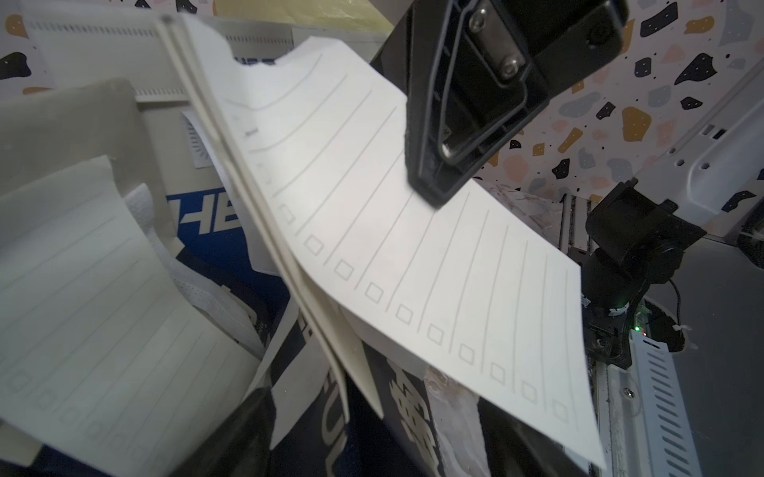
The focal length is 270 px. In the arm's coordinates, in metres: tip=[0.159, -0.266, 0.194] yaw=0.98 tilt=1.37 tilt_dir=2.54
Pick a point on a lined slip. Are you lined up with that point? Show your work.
Lined slip: pixel (449, 277)
Going straight down, the gripper lands at: (377, 399)
Offset right in the image ≈ 0.021 m
Offset up in the image ≈ 0.018 m
Image right, in the arm's axes = (cos(yaw), sin(yaw)) = (cos(0.98), sin(0.98)) = (0.557, 0.830)
Image up, in the arm's axes = (-sin(yaw), cos(yaw)) = (-0.830, 0.557)
Move = offset right · image right + offset up · image up = 0.021 · (0.557, 0.830) + 0.018 · (-0.830, 0.557) = (-0.003, 0.027) m
Goal = tip + move = (0.159, -0.266) + (-0.003, 0.027) = (0.156, -0.239) m
Length of the move = √((-0.003)² + 0.027²) = 0.027 m
Lined up (within 0.02 m)? 0.027 ≥ 0.02, so no
